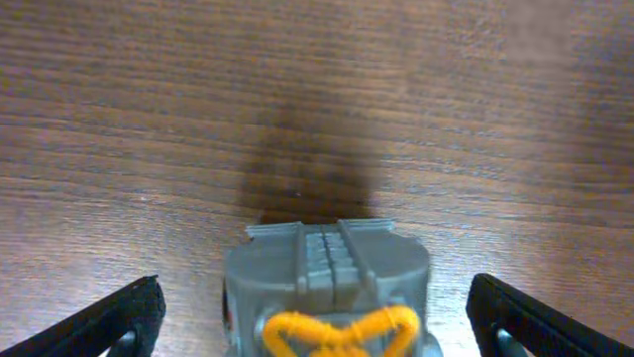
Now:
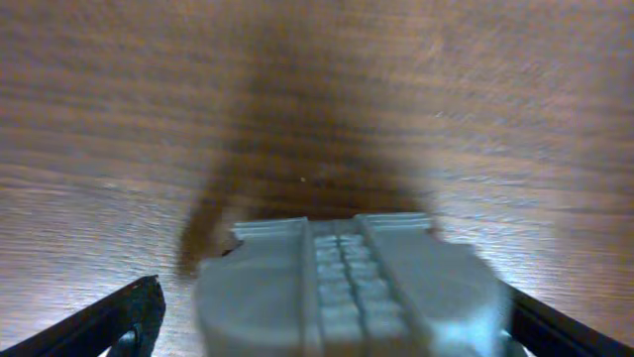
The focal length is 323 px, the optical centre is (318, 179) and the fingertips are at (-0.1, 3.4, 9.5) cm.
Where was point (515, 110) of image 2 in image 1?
[467, 138]
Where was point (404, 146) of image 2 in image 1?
[380, 167]
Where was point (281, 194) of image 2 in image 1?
[282, 206]
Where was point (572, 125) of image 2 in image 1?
[513, 150]
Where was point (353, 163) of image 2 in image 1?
[338, 181]
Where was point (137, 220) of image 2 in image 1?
[163, 227]
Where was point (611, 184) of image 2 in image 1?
[550, 198]
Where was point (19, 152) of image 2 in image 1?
[70, 171]
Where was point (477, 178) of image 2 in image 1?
[440, 192]
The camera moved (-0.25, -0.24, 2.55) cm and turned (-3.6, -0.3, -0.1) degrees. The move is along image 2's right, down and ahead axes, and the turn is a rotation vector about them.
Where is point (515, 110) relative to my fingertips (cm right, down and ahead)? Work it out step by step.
Match in image 1: (467, 138)
Lens distortion: small
With the camera's turn undone = (467, 138) rotated by (3.6, 0.3, 0.1) degrees = (471, 117)
Parallax in x = 471 − 515 = -44 px
Pixels from centre = 471 − 318 = 153 px
Depth = (focal length × move right − pixels from centre × move ahead) / parallax = (323 × (-0.25) − 153 × 2.55) / (-44) = (-80.75 − 390.15) / (-44) = -470.9 / (-44) = 10.7 cm
Right of the camera = (x − centre x) × depth / focal length = (515 − 318) × 10.7 / 323 = 6.5 cm
Down from the camera = (y − centre y) × depth / focal length = (110 − 179) × 10.7 / 323 = -2.3 cm
Offset = (right, down, depth) − fingertips = (6.5, -2.3, 10.7) − (-0.1, 3.4, 9.5) = (6.6, -5.7, 1.2) cm
Would closing now pinch that exact spot? no
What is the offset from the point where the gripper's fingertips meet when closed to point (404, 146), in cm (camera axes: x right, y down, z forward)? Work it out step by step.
Match in image 1: (380, 167)
Lens distortion: small
With the camera's turn undone = (380, 167) rotated by (3.6, 0.3, 0.1) degrees = (382, 147)
Parallax in x = 382 − 404 = -22 px
Pixels from centre = 382 − 318 = 64 px
Depth = (focal length × move right − pixels from centre × move ahead) / parallax = (323 × (-0.25) − 64 × 2.55) / (-22) = (-80.75 − 163.2) / (-22) = -243.95 / (-22) = 11.1 cm
Right of the camera = (x − centre x) × depth / focal length = (404 − 318) × 11.1 / 323 = 3.0 cm
Down from the camera = (y − centre y) × depth / focal length = (146 − 179) × 11.1 / 323 = -1.1 cm
Offset = (right, down, depth) − fingertips = (3.0, -1.1, 11.1) − (-0.1, 3.4, 9.5) = (3.1, -4.5, 1.6) cm
Would closing now pinch that exact spot? no
